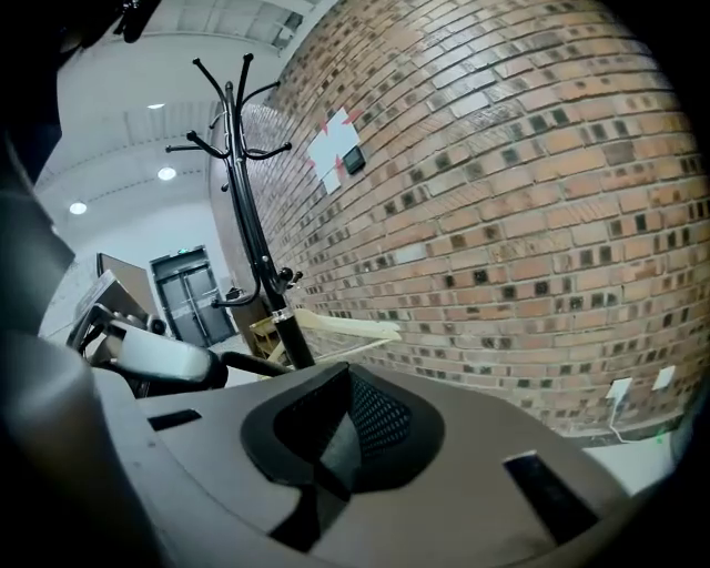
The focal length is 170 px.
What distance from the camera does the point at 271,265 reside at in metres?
0.318

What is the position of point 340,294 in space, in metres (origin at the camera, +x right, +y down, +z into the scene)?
(-0.077, 0.062, 0.931)

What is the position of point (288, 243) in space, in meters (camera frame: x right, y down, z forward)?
(-0.472, -0.292, 1.159)

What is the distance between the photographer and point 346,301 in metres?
0.912

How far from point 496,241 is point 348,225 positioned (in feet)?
1.838

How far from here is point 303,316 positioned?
1.299 ft

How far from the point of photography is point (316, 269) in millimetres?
1009

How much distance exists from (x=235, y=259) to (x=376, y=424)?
378.1 centimetres

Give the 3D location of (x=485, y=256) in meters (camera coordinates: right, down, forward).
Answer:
(0.377, -0.077, 0.405)

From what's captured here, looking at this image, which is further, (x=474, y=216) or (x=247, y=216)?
(x=474, y=216)

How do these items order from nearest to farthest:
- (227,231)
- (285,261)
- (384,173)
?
(384,173) < (285,261) < (227,231)

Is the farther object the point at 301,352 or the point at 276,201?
the point at 276,201

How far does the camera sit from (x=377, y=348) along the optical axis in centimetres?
86.2

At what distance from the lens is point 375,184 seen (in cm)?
56.4

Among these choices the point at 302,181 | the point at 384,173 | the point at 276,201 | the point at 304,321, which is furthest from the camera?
the point at 276,201

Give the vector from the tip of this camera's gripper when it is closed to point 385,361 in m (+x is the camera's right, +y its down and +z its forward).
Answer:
(0.179, 0.368, 0.745)

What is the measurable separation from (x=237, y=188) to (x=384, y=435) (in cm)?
44.5

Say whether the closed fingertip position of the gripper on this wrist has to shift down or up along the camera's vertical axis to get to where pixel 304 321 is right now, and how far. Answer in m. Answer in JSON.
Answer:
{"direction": "down", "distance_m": 0.038}

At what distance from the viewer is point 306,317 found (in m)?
0.397

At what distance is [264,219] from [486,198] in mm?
1575

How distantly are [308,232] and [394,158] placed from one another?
625 millimetres

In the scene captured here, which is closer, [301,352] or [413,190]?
[301,352]

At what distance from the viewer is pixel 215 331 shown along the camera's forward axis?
414.2 centimetres

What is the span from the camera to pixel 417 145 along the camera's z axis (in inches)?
16.31

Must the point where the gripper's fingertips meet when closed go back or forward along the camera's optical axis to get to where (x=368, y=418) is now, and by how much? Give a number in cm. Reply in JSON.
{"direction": "back", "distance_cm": 3.0}

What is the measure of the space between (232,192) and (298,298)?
111.5 centimetres

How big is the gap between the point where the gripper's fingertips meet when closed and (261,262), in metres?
0.284
